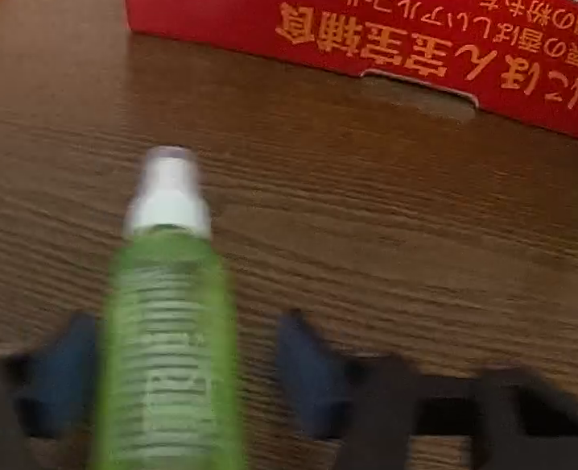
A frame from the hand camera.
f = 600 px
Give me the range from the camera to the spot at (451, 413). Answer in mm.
roughly 92 millimetres
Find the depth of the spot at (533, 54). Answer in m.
roughly 0.257 metres
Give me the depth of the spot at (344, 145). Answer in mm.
roughly 253 millimetres
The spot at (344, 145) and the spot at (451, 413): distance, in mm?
roughly 174 millimetres
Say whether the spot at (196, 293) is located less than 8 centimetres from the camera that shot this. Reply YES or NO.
NO
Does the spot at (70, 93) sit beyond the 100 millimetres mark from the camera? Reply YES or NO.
YES
